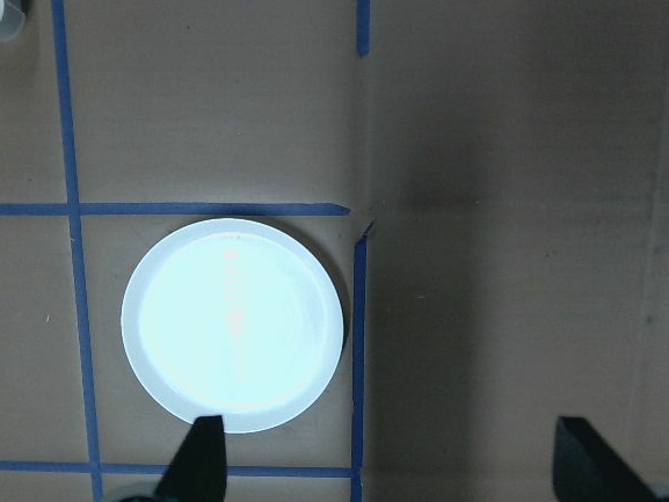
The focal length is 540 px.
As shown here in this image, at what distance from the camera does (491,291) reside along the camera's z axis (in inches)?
17.45

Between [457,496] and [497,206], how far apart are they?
0.851 feet

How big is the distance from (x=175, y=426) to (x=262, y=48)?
32.9 cm

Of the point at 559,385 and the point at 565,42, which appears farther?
the point at 559,385

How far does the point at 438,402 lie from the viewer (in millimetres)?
461

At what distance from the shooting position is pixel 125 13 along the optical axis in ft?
1.368

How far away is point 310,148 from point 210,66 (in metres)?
0.100

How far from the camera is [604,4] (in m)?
0.403

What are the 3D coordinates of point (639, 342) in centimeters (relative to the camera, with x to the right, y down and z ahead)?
(25.4, 7.6, 44.6)

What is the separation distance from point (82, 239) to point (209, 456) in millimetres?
374

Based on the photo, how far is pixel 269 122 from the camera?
0.427 meters

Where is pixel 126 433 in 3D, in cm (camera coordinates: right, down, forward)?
(-18.5, 16.2, 47.7)

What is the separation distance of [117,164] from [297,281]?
174 millimetres

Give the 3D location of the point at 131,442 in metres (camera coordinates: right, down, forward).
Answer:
(-0.181, 0.171, 0.479)

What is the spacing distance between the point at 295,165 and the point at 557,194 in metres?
0.210

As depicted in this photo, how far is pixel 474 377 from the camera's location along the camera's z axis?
1.497ft

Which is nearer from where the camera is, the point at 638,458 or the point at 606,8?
the point at 606,8

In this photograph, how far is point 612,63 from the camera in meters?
0.410

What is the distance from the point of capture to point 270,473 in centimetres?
47.8

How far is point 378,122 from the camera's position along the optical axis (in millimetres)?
424

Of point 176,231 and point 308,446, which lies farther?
point 308,446
